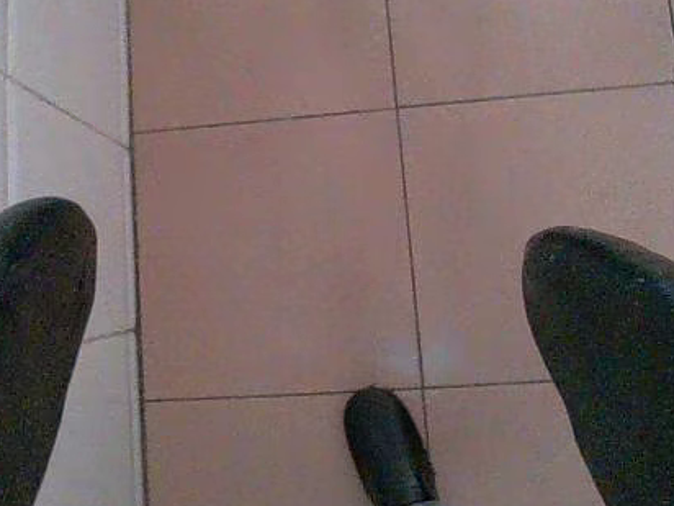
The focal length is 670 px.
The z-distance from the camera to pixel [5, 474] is 70 mm.
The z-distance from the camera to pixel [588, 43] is 688 mm.
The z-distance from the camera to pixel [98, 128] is 612 mm.
